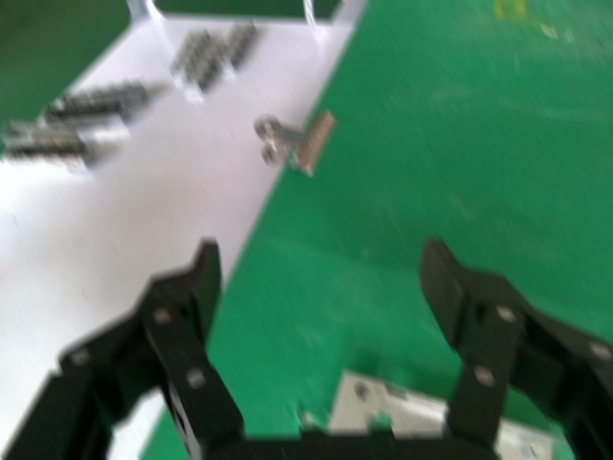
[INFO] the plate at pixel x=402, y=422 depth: 8.8 inches
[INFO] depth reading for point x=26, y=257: 18.1 inches
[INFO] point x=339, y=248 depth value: 11.7 inches
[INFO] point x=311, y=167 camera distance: 13.5 inches
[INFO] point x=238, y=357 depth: 10.0 inches
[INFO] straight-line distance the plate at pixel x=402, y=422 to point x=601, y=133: 11.4 inches
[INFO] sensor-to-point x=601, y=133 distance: 13.6 inches
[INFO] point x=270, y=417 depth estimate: 9.1 inches
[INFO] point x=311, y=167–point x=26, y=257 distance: 13.9 inches
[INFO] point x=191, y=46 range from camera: 26.7 inches
